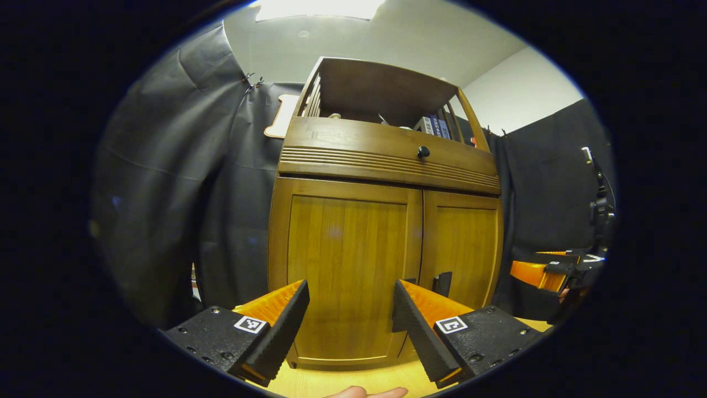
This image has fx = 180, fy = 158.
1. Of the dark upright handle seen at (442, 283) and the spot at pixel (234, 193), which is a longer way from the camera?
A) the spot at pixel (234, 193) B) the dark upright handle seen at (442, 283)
A
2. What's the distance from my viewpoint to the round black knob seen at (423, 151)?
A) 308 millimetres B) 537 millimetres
A
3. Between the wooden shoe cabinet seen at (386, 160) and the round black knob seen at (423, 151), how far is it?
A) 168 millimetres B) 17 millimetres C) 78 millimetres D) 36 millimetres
C
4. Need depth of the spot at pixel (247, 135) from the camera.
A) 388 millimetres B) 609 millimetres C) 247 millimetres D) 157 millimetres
B
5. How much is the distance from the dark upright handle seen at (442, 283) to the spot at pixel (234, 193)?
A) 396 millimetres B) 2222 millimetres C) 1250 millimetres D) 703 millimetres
D
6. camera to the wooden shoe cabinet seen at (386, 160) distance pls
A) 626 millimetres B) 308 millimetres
B
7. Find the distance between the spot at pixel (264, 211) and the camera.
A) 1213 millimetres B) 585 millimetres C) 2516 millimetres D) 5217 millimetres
B
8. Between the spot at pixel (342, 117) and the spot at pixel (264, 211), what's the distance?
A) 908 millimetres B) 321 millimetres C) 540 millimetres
C
